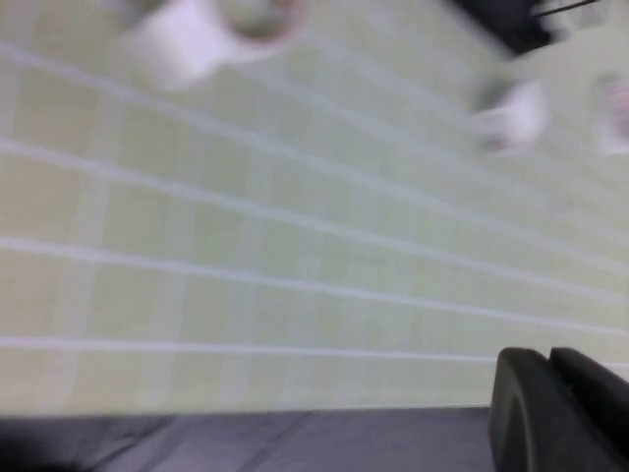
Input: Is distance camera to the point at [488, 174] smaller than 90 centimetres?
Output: Yes.
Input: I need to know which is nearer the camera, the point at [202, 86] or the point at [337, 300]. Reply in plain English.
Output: The point at [202, 86] is the nearer one.
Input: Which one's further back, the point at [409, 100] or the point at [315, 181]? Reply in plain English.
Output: The more distant is the point at [409, 100].
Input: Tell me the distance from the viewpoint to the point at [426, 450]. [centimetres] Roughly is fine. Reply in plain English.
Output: The camera is 140 centimetres from the point at [426, 450].
